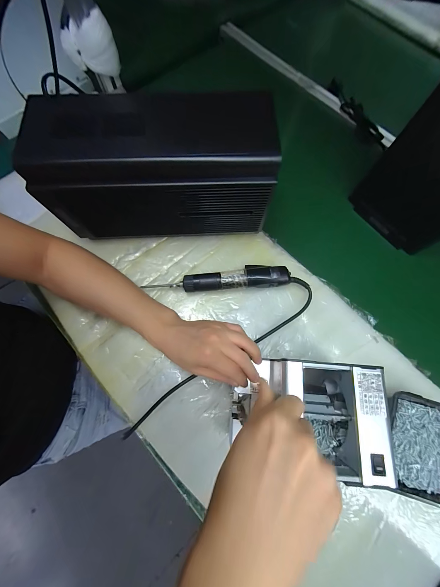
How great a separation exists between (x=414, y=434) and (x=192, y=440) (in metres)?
0.335

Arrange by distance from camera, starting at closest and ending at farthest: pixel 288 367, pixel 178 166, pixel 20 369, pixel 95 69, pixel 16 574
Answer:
pixel 288 367 → pixel 178 166 → pixel 20 369 → pixel 95 69 → pixel 16 574

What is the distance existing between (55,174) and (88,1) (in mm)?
421

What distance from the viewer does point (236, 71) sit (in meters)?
0.752

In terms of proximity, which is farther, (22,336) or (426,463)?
(22,336)

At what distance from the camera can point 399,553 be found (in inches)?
13.13

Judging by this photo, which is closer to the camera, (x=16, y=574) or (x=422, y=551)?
(x=422, y=551)

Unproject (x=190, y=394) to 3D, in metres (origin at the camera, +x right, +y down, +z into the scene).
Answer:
(-0.051, 0.175, 0.395)

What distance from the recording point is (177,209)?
1.227 ft

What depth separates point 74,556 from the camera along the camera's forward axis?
92.4cm

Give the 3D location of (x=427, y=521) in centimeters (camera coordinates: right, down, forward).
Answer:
(32.0, 35.1, 34.8)

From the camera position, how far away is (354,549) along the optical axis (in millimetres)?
339

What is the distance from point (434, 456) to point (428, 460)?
0.034ft

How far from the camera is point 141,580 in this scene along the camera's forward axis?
0.909 metres

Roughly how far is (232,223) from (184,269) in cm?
13.2

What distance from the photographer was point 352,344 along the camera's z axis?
1.375 feet

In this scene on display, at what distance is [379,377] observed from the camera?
0.882 feet

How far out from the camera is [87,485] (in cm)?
103.9

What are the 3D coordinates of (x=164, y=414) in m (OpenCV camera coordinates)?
(-0.095, 0.206, 0.389)

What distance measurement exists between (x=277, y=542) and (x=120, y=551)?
1.298 meters

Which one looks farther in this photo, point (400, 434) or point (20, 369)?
point (20, 369)

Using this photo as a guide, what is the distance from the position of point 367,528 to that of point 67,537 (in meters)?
1.229

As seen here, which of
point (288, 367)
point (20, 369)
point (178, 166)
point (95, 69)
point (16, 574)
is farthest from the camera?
point (16, 574)
